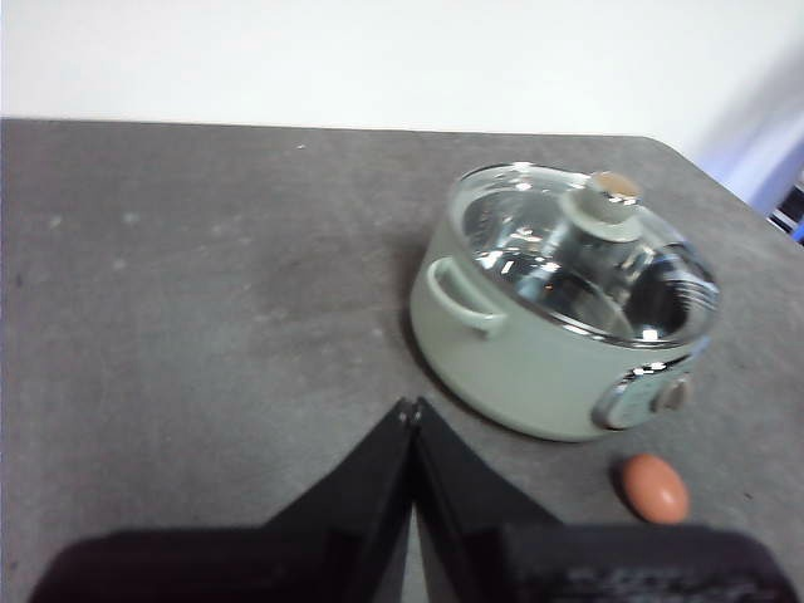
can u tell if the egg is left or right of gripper That's right.
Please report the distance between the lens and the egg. It's about 445mm away.
